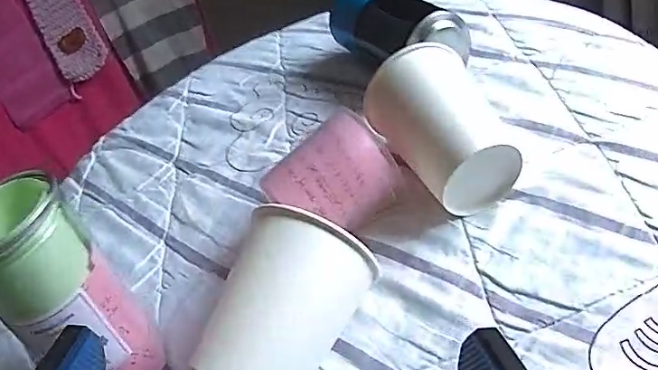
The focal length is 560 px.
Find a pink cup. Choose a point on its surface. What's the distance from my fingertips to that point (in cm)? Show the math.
Where the fingertips would meet: pixel (284, 345), depth ≈ 12.9 cm
Pink cup: pixel (342, 173), depth ≈ 30.3 cm
Ahead = object depth - fingertip depth = 30.3 - 12.9 = 17.4 cm
Right of the fingertips ≈ 3.3 cm
Down from the fingertips ≈ -4.6 cm
Straight-line distance = √(ahead² + right² + down²) = √(17.4² + 3.3² + (-4.6)²) = 18.3 cm
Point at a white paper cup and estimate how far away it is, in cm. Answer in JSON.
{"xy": [427, 104], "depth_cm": 29.7}
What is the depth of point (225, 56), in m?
0.57
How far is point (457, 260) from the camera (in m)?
0.28
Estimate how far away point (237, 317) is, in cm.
24.4
